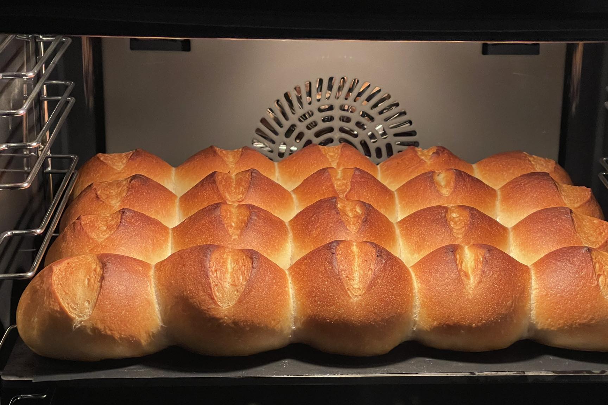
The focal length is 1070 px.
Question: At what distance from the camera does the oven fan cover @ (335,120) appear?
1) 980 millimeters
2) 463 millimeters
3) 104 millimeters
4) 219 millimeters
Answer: 1) 980 millimeters

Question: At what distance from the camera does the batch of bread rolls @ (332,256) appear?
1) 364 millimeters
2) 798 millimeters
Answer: 2) 798 millimeters

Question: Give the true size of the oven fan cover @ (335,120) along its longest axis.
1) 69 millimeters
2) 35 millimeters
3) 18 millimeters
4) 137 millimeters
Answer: 4) 137 millimeters

